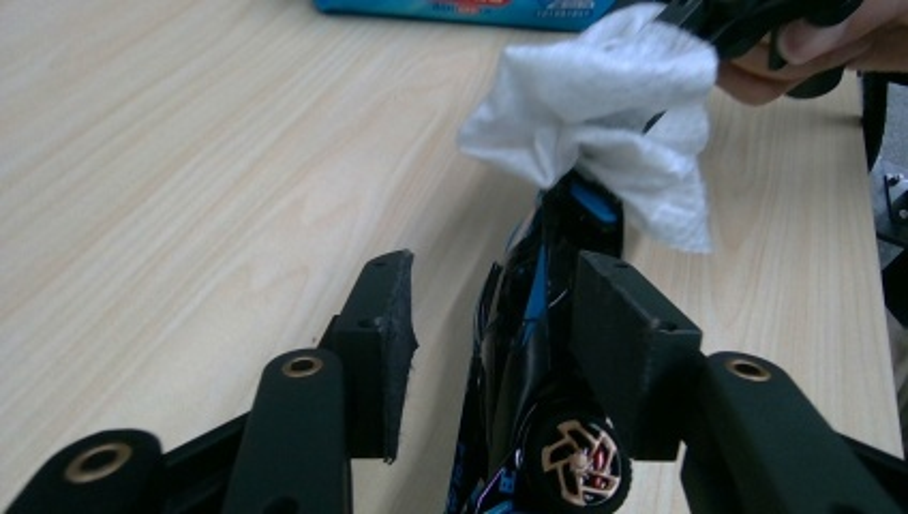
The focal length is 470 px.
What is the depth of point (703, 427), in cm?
6.4
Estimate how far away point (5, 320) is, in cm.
16.8
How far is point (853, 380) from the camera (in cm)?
18.4
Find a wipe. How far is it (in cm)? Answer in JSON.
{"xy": [581, 91], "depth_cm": 10.7}
